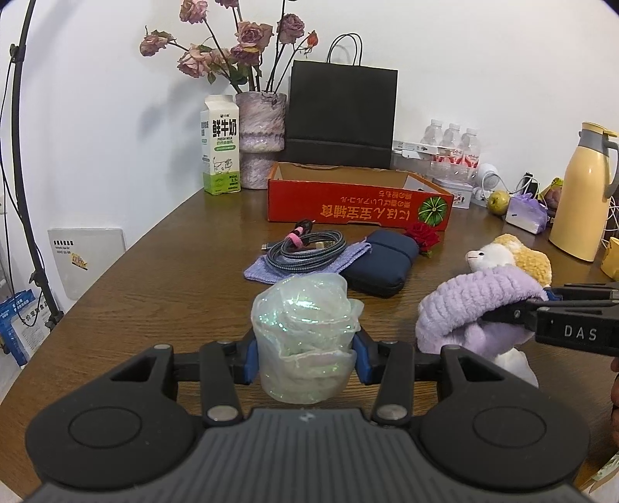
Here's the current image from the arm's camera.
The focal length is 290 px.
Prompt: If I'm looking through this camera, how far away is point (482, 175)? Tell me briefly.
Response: Point (482, 175) sits 722mm from the camera.

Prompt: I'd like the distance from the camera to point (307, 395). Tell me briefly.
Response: From the lens, point (307, 395) is about 115mm away.

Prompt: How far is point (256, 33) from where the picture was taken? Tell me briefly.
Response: From where the picture was taken, point (256, 33) is about 437mm away.

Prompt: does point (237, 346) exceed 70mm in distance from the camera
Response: yep

